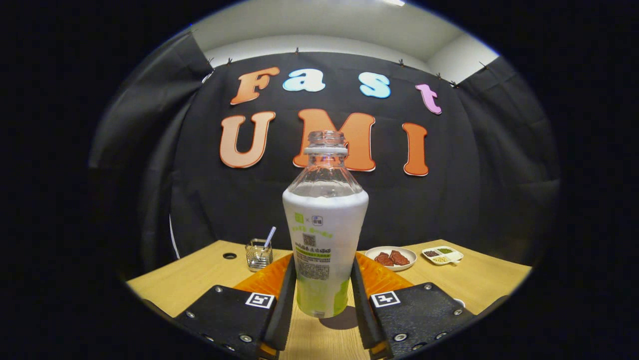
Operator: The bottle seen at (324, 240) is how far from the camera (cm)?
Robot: 9.6 centimetres
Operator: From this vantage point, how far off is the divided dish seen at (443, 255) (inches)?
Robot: 18.2 inches
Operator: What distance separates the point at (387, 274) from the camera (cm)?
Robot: 9.7 centimetres
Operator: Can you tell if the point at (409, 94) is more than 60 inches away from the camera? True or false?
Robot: False
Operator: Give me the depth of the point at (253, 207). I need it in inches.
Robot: 25.1 inches
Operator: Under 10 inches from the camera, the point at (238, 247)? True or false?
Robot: False
